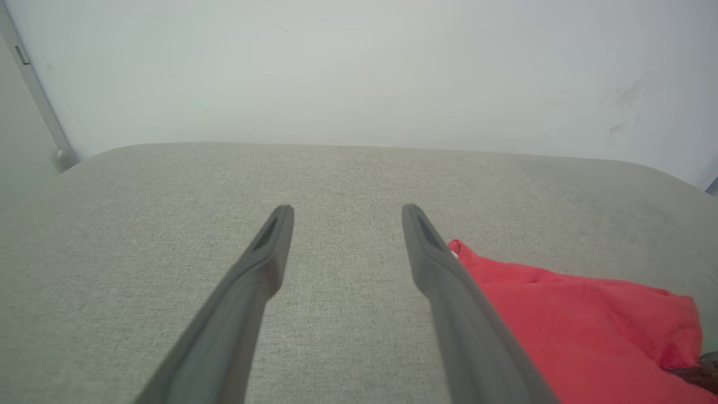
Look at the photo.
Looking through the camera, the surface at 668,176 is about 49.4 centimetres away.
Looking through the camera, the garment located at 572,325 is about 20.7 centimetres away.
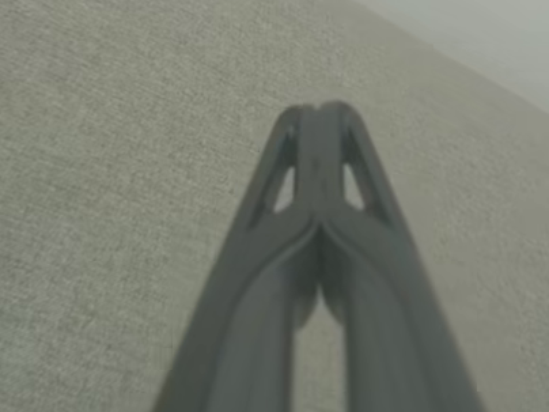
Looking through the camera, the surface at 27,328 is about 19.9 centimetres away.
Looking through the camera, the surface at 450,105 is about 39.9 centimetres away.
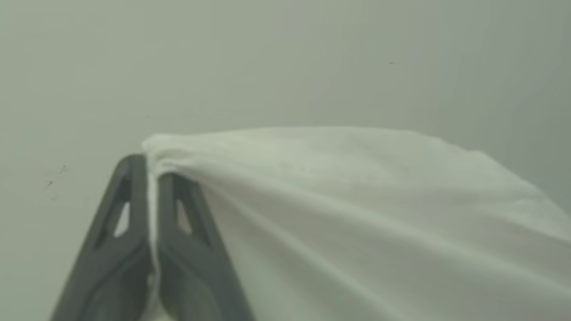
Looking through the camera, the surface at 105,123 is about 45.0 centimetres away.
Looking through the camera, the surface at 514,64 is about 59.7 centimetres away.
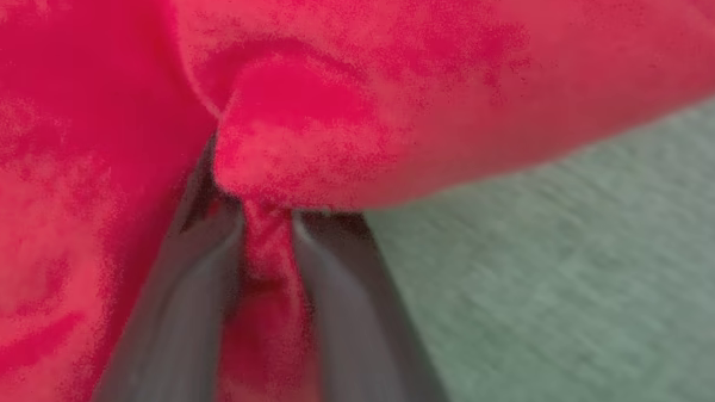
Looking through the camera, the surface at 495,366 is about 10.2 centimetres away.
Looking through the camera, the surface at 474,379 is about 10.3 centimetres away.
